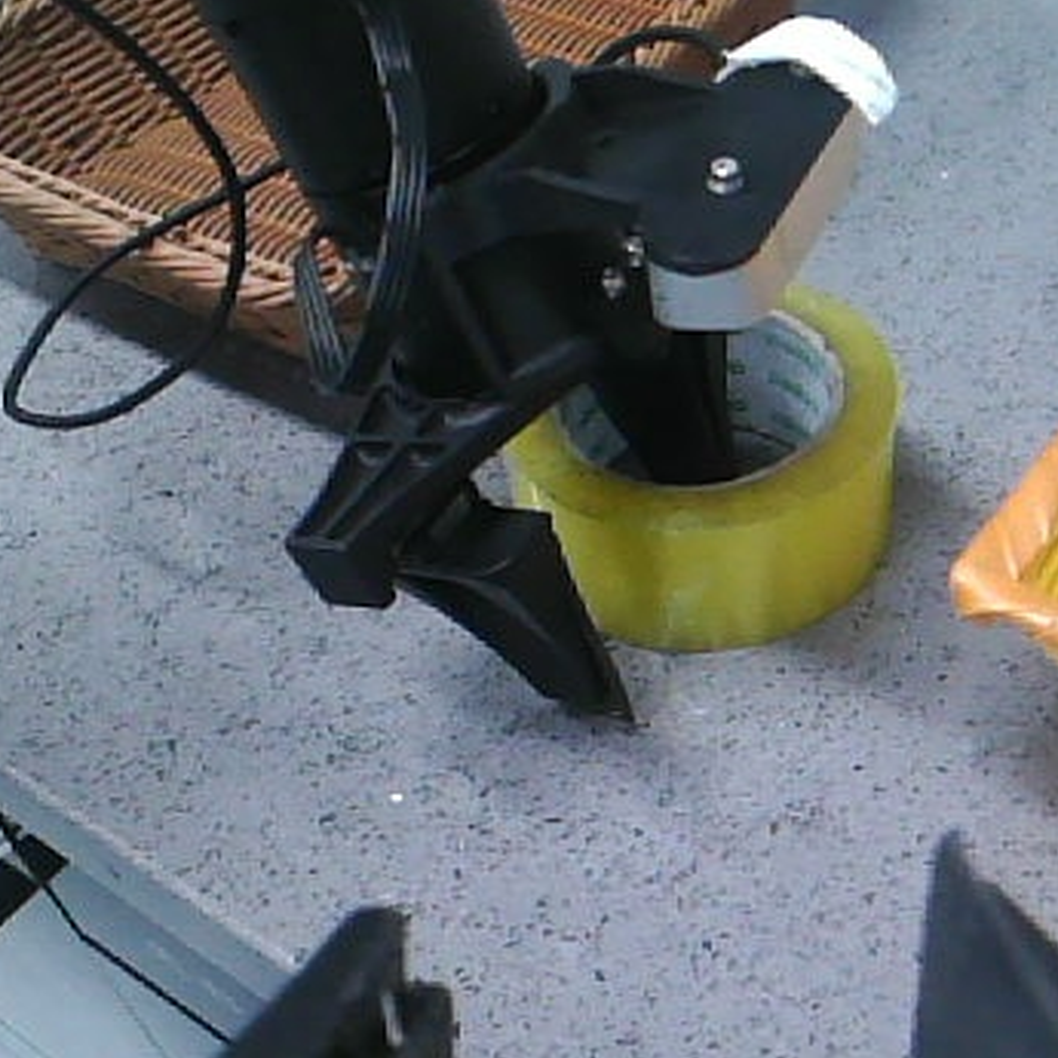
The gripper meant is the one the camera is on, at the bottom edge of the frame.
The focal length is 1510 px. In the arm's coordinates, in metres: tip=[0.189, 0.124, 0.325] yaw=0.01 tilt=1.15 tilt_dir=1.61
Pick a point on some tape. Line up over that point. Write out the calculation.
Tape: pixel (731, 565)
Going straight down, the gripper lands: below the picture
Offset right in the picture ≈ 0.006 m
Offset up in the picture ≈ 0.224 m
Picture right, in the arm's axes = (cos(yaw), sin(yaw)) = (cos(0.01), sin(0.01)) = (1.000, 0.010)
Picture up, in the arm's axes = (-sin(yaw), cos(yaw)) = (-0.010, 1.000)
Move = offset right × picture right + offset up × picture up = 0.006 × (1.000, 0.010) + 0.224 × (-0.010, 1.000) = (0.004, 0.224) m
New position = tip + move = (0.189, 0.124) + (0.004, 0.224) = (0.193, 0.348) m
Distance to move = √(0.004² + 0.224²) = 0.224 m
Lined up before moving (within 0.02 m)? 0.224 ≥ 0.02, so no
